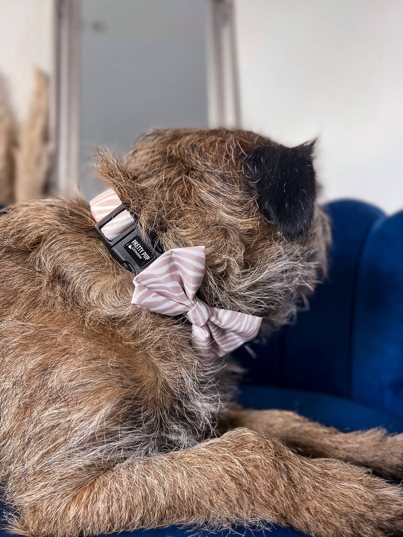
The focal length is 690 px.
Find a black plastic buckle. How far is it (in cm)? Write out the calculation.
Location: (129, 244)
Opposite edges: (103, 218), (149, 264)
Span in the image = sqrt((149 - 103)**2 + (264 - 218)**2) = 65 px
Physical span ~ 5.6 cm
Depth = focal length * physical span / span in the image = 690 * 5.6 / 65 = 59.4 cm
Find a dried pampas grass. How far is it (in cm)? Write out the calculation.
Location: (34, 143)
Opposite edges: (27, 200), (42, 71)
Span in the image = sqrt((42 - 27)**2 + (200 - 71)**2) = 130 px
Physical span ~ 25.3 cm
Depth = focal length * physical span / span in the image = 690 * 25.3 / 130 = 134.3 cm
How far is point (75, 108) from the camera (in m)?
1.451
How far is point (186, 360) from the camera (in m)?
0.614
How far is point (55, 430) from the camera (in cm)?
56.3
